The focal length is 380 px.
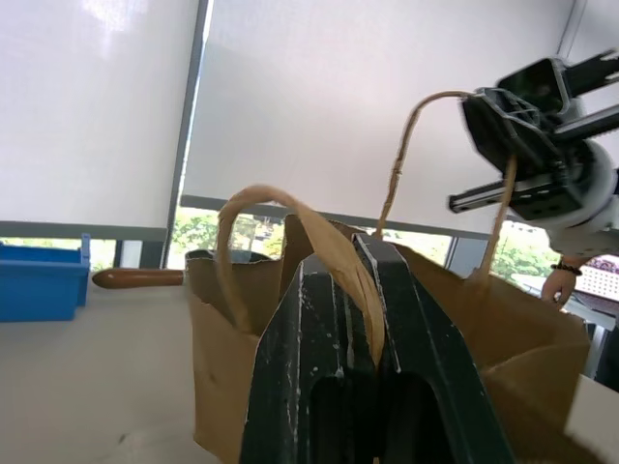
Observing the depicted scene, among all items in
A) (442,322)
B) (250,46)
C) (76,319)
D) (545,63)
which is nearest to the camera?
(442,322)

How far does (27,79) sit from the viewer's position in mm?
660

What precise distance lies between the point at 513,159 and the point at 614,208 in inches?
3.94

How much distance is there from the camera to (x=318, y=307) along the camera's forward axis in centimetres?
6.5

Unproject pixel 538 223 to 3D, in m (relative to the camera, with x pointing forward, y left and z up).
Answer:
(0.257, -0.156, 0.005)

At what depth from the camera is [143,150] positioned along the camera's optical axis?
2.588ft

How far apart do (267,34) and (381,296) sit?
94.1 centimetres

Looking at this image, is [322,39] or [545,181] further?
[322,39]

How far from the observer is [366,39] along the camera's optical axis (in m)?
1.003

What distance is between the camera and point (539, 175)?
22.2 centimetres

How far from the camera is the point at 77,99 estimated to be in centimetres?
70.4

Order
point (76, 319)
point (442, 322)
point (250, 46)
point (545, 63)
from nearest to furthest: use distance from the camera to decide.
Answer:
point (442, 322) < point (545, 63) < point (76, 319) < point (250, 46)

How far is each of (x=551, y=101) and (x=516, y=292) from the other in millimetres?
111

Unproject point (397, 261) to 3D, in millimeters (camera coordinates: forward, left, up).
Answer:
(75, -17, -6)

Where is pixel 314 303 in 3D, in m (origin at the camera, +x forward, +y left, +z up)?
(0.066, -0.001, -0.013)

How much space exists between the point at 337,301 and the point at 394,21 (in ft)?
3.744

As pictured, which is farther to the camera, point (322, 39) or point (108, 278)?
point (322, 39)

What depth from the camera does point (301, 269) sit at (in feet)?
0.245

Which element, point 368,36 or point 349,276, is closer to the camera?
point 349,276

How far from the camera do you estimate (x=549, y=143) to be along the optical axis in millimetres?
206

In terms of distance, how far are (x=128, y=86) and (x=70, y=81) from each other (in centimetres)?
9.7

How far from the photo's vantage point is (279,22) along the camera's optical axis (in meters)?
0.884

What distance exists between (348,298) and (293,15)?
0.975m
